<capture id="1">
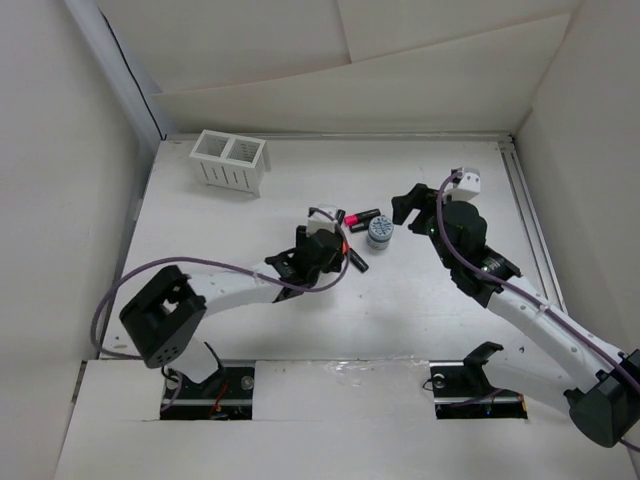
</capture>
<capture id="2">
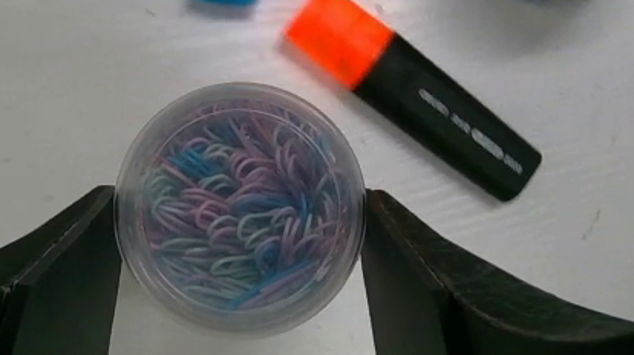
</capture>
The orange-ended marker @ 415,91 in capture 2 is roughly 2.5 cm across.
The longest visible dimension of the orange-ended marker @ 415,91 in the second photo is 10.3 cm.
